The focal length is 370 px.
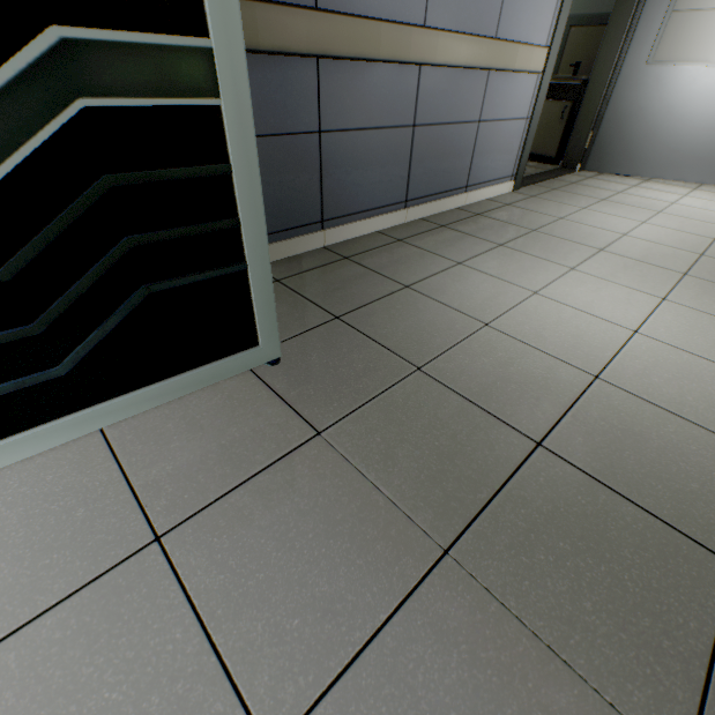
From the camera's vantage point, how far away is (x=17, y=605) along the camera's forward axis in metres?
0.79

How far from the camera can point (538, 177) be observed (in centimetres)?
429

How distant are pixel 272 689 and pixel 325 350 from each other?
1.06 meters

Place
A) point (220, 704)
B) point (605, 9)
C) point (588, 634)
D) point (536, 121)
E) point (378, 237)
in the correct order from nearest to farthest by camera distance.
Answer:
1. point (220, 704)
2. point (588, 634)
3. point (378, 237)
4. point (536, 121)
5. point (605, 9)

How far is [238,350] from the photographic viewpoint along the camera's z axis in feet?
4.45

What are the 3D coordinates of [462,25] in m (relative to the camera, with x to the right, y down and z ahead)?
(0.69, -2.16, 2.40)

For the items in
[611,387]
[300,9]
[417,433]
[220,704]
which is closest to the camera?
[220,704]

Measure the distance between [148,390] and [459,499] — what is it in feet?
3.31

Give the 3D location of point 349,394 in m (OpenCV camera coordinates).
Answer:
(-0.03, 0.13, 1.33)

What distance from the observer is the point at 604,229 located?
2.94m

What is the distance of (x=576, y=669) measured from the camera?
2.38ft

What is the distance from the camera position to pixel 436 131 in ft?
8.81

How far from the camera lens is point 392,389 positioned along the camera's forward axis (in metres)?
1.36

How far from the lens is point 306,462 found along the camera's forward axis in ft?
3.60

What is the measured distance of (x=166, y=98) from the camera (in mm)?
863

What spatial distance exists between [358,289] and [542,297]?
989 millimetres

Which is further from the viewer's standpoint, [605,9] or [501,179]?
[605,9]

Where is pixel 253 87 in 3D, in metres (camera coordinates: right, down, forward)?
(-0.48, -1.26, 1.73)

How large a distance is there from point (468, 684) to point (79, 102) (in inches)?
55.3

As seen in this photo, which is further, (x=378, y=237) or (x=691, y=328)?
(x=378, y=237)

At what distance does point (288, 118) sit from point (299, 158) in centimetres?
20

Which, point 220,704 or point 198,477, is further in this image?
point 198,477

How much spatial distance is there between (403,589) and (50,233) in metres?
1.14
